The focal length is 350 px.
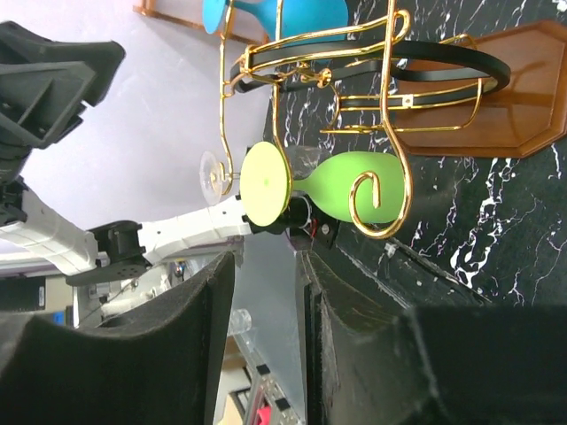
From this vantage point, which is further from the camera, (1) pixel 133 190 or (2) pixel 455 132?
(1) pixel 133 190

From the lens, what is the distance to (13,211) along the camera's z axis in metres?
0.409

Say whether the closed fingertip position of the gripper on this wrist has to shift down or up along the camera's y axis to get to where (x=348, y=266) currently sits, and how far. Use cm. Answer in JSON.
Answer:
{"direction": "down", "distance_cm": 7.3}

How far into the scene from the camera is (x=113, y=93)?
730mm

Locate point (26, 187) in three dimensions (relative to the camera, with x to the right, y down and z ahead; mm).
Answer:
(-331, -37, 442)

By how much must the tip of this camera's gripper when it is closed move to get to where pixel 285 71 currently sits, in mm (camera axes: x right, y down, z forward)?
(10, -152, 176)

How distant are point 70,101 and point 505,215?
44.9 centimetres

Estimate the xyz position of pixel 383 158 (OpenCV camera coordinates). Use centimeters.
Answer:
(10.4, -6.0, 36.7)

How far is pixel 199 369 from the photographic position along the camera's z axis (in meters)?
0.088

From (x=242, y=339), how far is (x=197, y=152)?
1.831 feet

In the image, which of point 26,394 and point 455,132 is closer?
point 26,394

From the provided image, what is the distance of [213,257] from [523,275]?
816 millimetres

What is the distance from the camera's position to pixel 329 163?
0.348 meters

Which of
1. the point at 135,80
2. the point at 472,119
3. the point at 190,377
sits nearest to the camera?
the point at 190,377

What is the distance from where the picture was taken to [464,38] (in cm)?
41.8

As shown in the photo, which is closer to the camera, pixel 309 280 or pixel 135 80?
pixel 309 280

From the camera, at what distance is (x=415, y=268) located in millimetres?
502

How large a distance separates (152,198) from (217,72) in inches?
13.68

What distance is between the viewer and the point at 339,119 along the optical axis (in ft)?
2.056

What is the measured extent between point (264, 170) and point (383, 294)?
0.338 metres

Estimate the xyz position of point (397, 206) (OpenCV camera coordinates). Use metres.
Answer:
(0.119, -0.010, 0.368)

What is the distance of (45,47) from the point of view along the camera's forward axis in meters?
0.308

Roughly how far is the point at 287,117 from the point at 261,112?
0.450ft

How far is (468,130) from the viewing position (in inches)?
16.25

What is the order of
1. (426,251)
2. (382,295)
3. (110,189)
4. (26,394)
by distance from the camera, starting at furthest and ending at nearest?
(110,189) → (382,295) → (426,251) → (26,394)

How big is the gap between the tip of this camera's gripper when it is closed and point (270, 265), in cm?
73.9

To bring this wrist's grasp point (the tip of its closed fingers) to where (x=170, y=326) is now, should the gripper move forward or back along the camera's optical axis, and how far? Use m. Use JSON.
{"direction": "back", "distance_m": 0.081}
